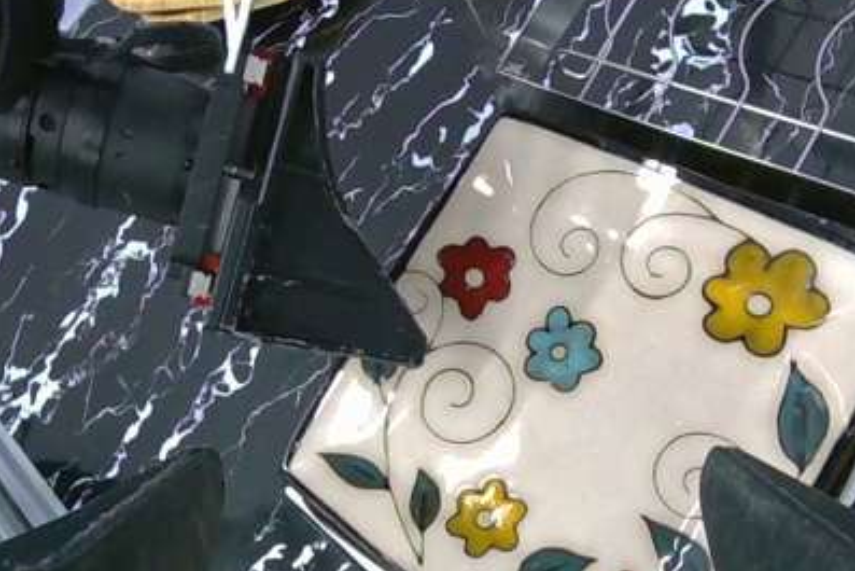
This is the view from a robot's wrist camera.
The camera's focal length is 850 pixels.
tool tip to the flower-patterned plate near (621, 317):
231 millimeters.
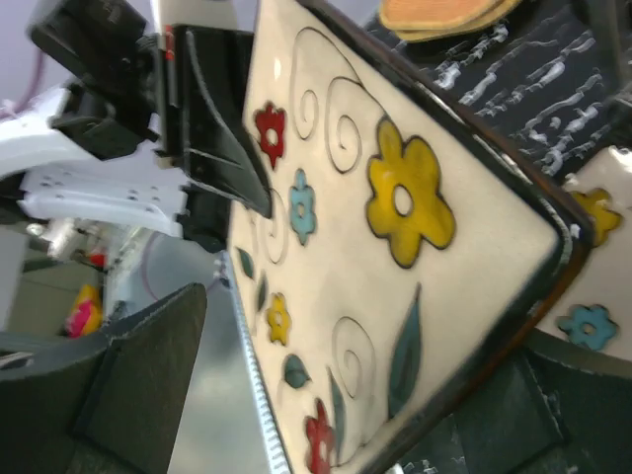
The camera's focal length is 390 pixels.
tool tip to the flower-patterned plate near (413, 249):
47 millimeters.
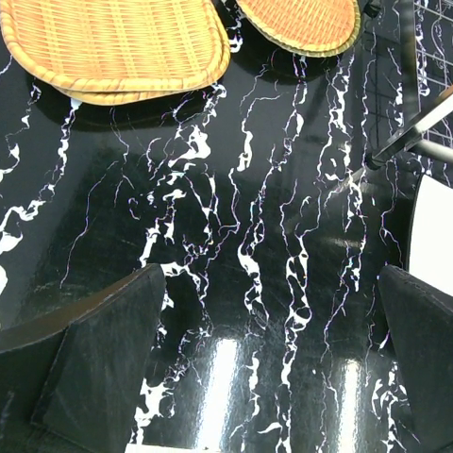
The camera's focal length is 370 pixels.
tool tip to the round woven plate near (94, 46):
343 millimeters.
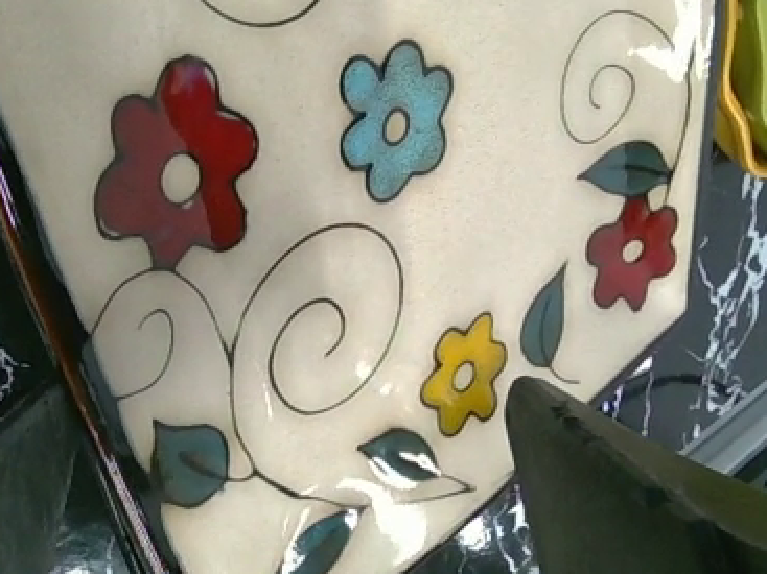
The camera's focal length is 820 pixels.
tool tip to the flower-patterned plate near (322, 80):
64 millimeters.
